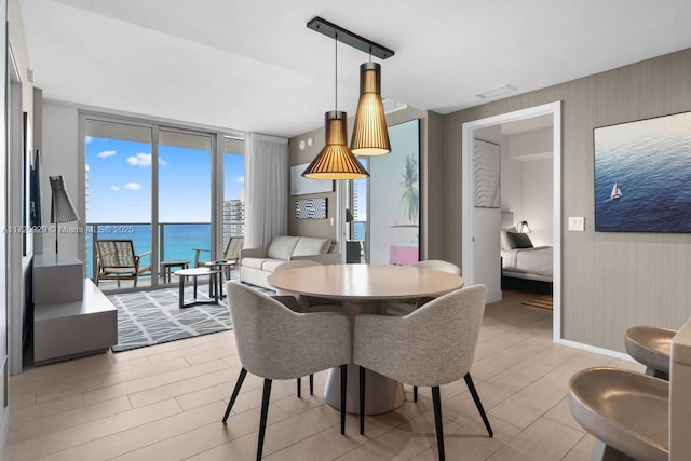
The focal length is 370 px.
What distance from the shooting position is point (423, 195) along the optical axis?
435 cm

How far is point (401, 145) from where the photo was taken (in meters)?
4.59

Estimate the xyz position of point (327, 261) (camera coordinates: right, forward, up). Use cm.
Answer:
(-20, 410, -34)

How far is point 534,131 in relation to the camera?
6.61 metres

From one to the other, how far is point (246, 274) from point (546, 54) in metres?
4.96

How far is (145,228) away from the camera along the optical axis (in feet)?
19.0

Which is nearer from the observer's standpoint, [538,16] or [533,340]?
[538,16]

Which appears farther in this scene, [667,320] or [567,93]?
[567,93]

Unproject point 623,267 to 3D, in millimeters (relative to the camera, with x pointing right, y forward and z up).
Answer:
(2271, 3055, -300)

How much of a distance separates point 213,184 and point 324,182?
186 centimetres

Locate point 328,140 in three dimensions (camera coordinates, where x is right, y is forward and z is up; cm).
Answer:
(-11, 247, 59)

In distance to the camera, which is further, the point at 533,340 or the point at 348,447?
the point at 533,340

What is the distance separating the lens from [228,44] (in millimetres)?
2654

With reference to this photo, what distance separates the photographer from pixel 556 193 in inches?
136

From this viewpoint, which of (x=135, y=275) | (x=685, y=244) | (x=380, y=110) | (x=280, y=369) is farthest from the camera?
(x=135, y=275)

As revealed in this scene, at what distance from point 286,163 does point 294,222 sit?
1.11 metres

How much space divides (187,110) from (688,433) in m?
5.73

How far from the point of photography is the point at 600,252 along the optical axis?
3.18 meters

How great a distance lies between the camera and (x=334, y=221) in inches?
233

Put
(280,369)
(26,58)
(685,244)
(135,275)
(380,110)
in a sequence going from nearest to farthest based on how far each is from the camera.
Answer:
(280,369) < (380,110) < (685,244) < (26,58) < (135,275)

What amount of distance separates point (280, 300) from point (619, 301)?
2.78 m

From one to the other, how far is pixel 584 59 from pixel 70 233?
20.1ft

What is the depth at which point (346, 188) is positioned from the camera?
5.88 m
